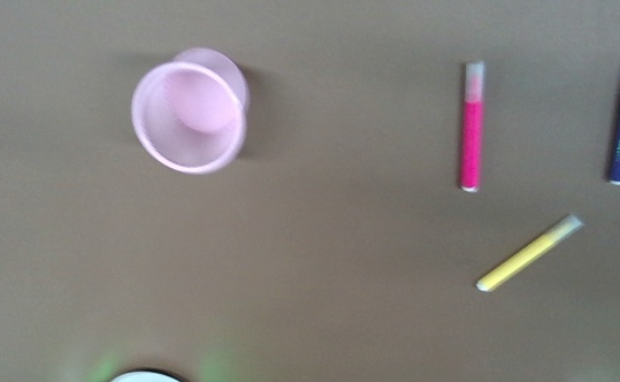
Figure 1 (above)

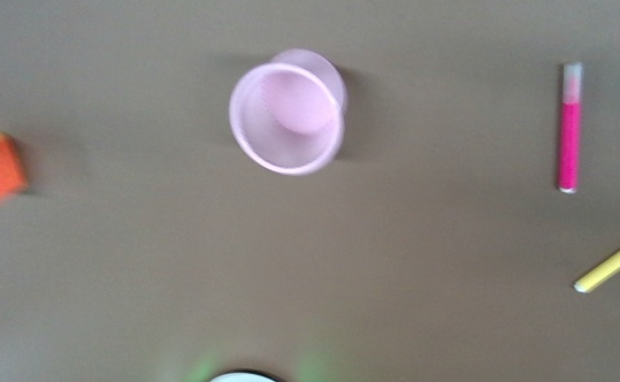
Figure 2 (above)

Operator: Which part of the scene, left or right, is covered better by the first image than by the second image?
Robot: Right
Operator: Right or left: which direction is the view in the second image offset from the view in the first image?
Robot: Left
